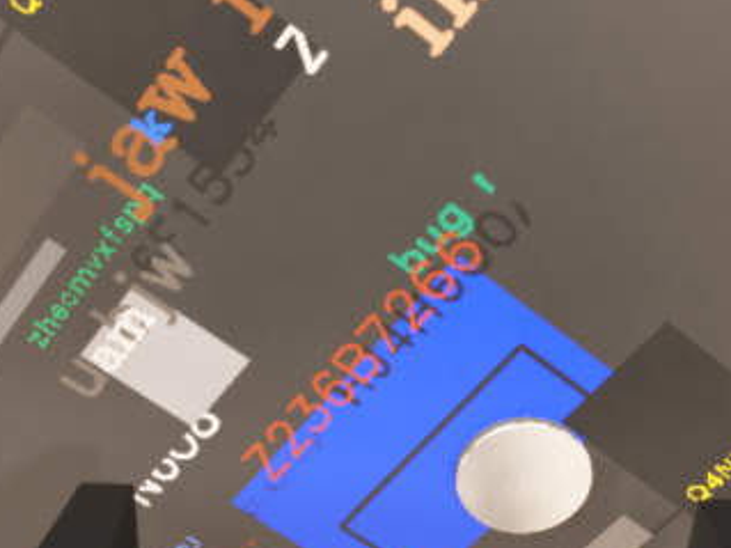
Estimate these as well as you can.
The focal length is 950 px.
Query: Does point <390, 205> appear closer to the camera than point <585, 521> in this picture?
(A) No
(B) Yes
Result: (B)
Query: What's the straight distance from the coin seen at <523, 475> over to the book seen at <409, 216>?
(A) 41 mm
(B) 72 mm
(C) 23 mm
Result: (A)
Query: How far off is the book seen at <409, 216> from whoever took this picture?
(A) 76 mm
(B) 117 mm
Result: (B)
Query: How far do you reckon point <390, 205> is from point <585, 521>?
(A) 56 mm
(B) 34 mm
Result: (A)
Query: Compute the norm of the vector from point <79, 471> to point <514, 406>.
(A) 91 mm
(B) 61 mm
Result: (B)
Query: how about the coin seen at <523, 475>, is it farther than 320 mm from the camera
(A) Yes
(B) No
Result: (B)
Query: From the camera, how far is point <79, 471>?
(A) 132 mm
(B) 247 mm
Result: (A)
